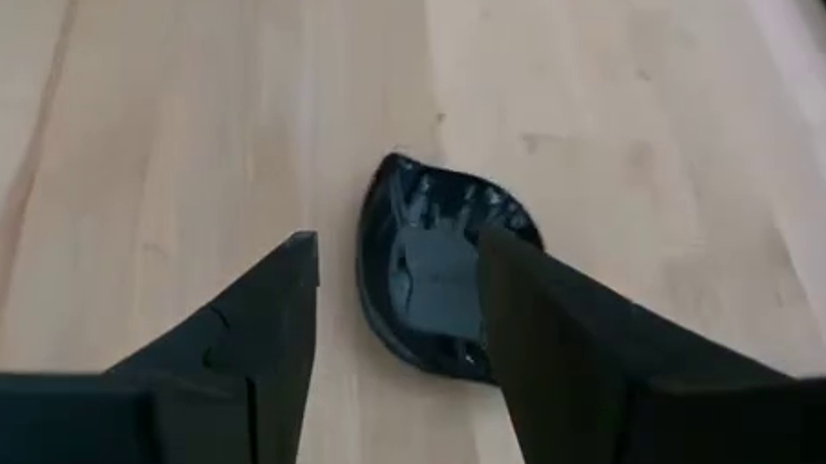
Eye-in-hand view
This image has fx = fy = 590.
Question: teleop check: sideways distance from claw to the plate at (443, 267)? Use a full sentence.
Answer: The left/right gap between the gripper fingers and the plate measures 32 millimetres right.

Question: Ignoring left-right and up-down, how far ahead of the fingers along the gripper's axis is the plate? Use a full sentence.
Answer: Looking down the gripper's axis, the fingertips are behind the plate by 109 millimetres.

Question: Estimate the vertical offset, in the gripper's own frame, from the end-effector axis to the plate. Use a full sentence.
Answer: Seen from the wrist camera, the plate sits off the gripper axis vertically, at 71 millimetres down.

